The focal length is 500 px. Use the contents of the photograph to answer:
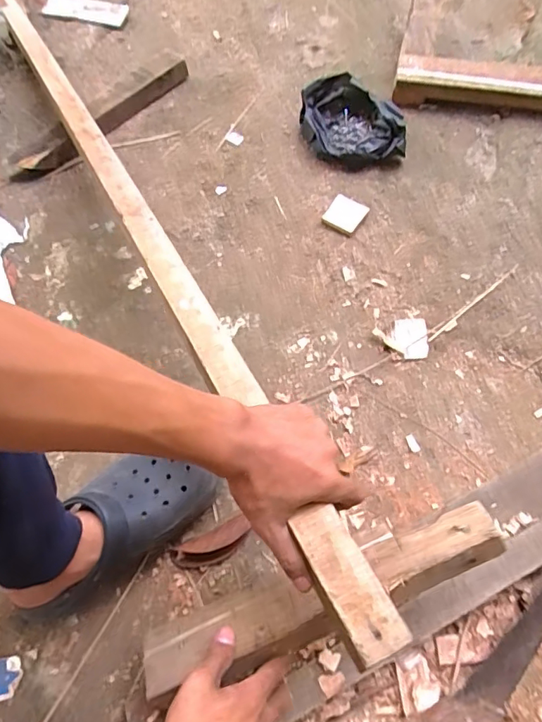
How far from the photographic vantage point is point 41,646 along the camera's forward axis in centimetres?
58.7

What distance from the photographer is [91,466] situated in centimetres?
68.8

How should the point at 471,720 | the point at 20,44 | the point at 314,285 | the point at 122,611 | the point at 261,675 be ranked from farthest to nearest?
the point at 20,44 > the point at 314,285 > the point at 122,611 > the point at 471,720 > the point at 261,675

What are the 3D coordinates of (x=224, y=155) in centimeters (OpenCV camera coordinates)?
(-8.6, -37.9, 92.6)

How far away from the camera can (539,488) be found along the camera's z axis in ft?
1.90

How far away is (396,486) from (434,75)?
2.385 ft

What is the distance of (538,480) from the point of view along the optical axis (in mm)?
584

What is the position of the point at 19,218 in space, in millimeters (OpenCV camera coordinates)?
(-440, -249, 877)

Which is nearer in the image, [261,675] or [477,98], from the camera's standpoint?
[261,675]

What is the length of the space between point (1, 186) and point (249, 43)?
1.943ft

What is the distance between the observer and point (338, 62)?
103.1cm

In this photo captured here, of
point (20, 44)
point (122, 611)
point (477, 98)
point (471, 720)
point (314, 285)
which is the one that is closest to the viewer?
point (471, 720)

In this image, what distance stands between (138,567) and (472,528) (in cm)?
39.8

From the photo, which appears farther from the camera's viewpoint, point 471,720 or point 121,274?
point 121,274

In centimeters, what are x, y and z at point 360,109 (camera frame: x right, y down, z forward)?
(16.4, -46.3, 92.5)

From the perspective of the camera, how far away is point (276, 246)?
826mm

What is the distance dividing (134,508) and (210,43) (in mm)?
973

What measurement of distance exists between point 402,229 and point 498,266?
16.0 cm

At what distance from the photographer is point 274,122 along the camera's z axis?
0.95m

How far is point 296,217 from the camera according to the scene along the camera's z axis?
848mm

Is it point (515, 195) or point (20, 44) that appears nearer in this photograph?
point (515, 195)

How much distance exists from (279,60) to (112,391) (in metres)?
0.99

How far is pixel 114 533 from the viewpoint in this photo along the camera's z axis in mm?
554
